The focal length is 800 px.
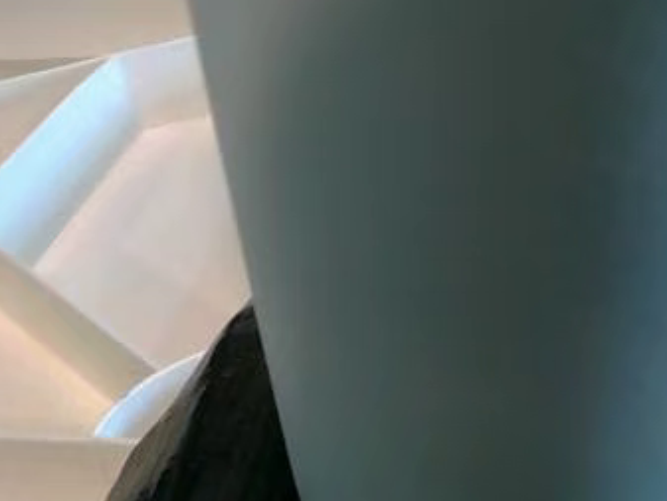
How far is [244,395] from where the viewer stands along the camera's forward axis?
0.067m

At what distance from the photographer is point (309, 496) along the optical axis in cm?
6.3

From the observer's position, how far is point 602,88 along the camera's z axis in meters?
0.046

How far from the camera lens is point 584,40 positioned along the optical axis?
44 millimetres

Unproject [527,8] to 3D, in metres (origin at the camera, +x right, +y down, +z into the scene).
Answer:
(0.011, -0.014, 0.044)

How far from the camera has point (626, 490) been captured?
5.1 centimetres

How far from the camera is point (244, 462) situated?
6.3 cm

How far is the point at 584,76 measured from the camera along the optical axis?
45 millimetres

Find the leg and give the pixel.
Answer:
[586, 179]

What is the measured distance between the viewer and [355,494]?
58 mm
